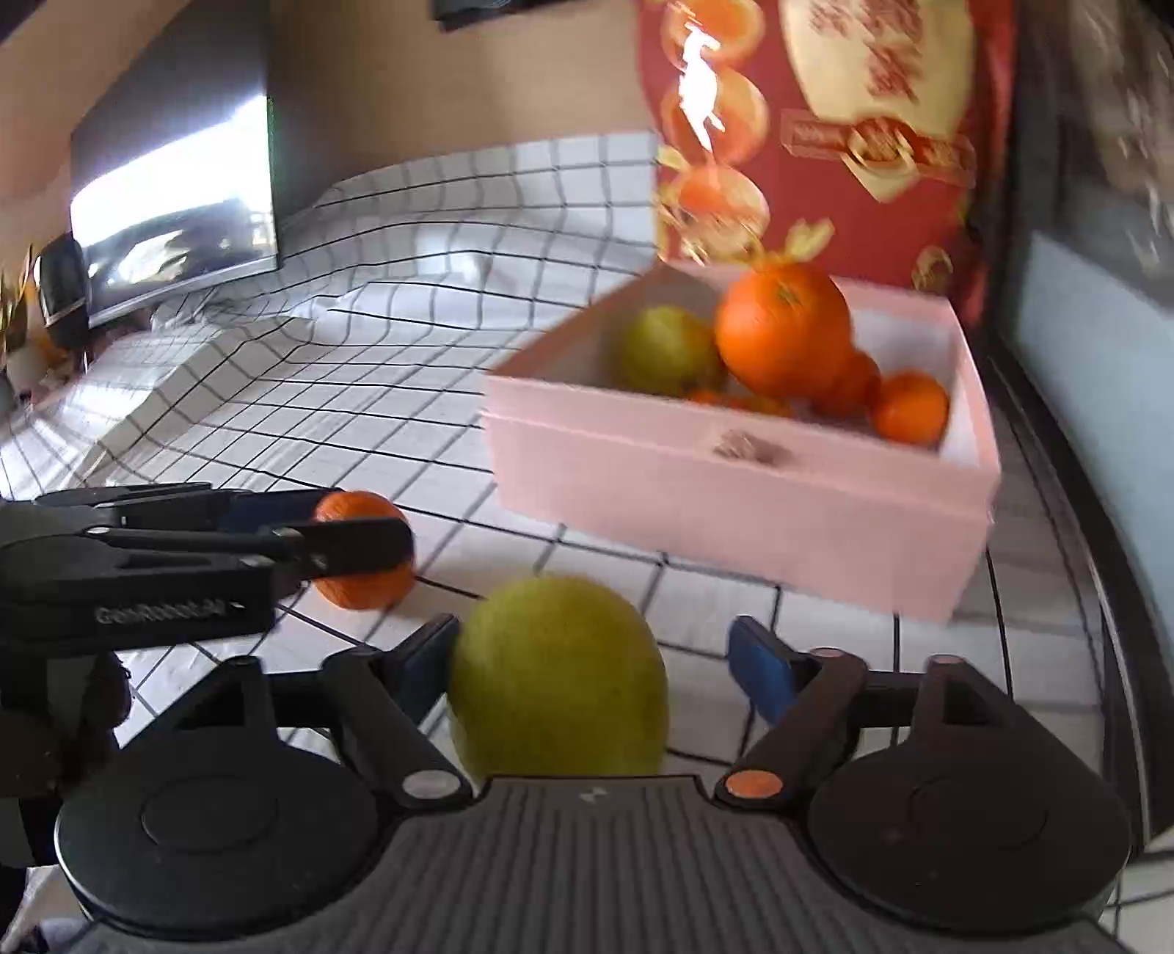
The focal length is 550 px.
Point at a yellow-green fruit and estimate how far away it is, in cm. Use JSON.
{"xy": [556, 687], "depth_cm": 10.2}
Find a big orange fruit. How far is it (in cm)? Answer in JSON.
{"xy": [784, 323], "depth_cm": 22.3}
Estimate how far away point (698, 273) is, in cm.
33.5
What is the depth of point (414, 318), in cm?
47.5
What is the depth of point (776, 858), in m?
0.044
